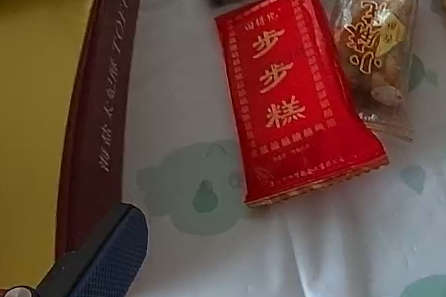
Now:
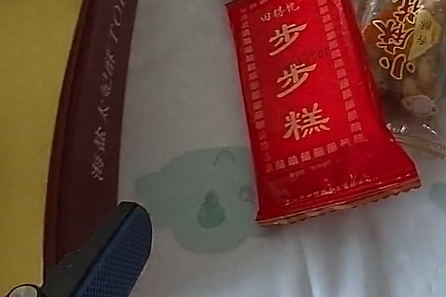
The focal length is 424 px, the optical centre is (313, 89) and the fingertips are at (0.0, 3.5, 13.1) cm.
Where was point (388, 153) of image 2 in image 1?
[357, 136]
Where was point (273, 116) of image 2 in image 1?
[257, 110]
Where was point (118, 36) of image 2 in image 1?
[120, 48]
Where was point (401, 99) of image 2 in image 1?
[370, 91]
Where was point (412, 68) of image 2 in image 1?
[379, 63]
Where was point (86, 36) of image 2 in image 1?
[92, 50]
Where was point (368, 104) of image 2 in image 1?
[338, 95]
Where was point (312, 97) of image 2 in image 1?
[290, 91]
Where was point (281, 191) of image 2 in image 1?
[266, 174]
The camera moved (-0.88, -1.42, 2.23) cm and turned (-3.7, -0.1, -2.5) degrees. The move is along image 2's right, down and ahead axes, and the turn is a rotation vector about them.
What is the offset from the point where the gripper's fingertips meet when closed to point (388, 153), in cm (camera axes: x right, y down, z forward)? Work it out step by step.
In image 1: (357, 136)
Lens distortion: small
Corrected for the turn = (357, 136) rotated by (3.7, 0.1, 2.5) degrees = (356, 110)
Shift in y = 110 - 153 = -43 px
Pixels from centre = 110 - 89 = 21 px
Depth = (focal length * move down - pixels from centre * move ahead) / shift = (424 * (-1.42) - 21 * 2.23) / (-43) = (-602.08 - 46.83) / (-43) = -648.91 / (-43) = 15.1 cm
Right of the camera = (x - centre x) * depth / focal length = (388 - 313) * 15.1 / 424 = 2.7 cm
Down from the camera = (y - centre y) * depth / focal length = (153 - 89) * 15.1 / 424 = 2.3 cm
From the fingertips = (right, down, depth) - fingertips = (2.7, 2.3, 15.1) - (0.0, 3.5, 13.1) = (2.7, -1.2, 2.0) cm
Between the fingers? no
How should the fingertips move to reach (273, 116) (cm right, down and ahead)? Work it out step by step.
In image 1: (257, 110)
Lens distortion: small
Corrected for the turn = (257, 110) rotated by (3.7, 0.1, 2.5) degrees = (258, 80)
Shift in y = 80 - 116 = -36 px
Pixels from centre = 80 - 89 = -9 px
Depth = (focal length * move down - pixels from centre * move ahead) / shift = (424 * (-1.42) - (-9) * 2.23) / (-36) = (-602.08 - (-20.07)) / (-36) = -582.01 / (-36) = 16.2 cm
Right of the camera = (x - centre x) * depth / focal length = (273 - 313) * 16.2 / 424 = -1.5 cm
Down from the camera = (y - centre y) * depth / focal length = (116 - 89) * 16.2 / 424 = 1.0 cm
From the fingertips = (right, down, depth) - fingertips = (-1.5, 1.0, 16.2) - (0.0, 3.5, 13.1) = (-1.5, -2.5, 3.1) cm
Between the fingers? no
